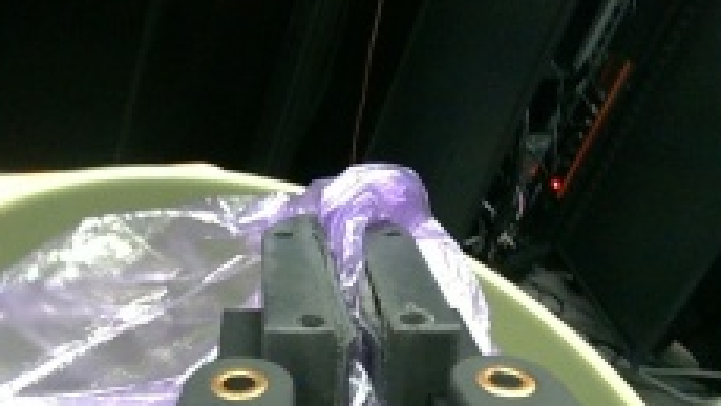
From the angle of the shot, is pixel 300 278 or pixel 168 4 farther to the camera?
pixel 168 4

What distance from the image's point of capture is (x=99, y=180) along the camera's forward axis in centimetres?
21.7

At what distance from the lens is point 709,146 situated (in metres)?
1.649

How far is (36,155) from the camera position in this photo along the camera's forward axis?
138.8 centimetres

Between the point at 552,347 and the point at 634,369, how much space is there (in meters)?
1.718

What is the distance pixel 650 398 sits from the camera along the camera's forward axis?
1821mm

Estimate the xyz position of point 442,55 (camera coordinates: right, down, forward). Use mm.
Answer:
(181, -339, 1617)

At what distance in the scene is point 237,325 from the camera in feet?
0.287

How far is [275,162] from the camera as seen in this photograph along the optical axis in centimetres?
168.0

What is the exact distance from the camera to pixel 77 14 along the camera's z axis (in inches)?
51.09

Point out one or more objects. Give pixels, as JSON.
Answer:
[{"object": "bunched film", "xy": [369, 193]}]

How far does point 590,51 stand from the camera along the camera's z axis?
1.959 metres

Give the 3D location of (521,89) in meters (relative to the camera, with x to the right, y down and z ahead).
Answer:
(0.336, -0.242, 1.527)

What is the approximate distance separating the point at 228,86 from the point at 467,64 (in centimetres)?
54.6

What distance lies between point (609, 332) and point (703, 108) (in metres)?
0.662

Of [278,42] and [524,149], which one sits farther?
[524,149]

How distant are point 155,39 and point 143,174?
1292 mm
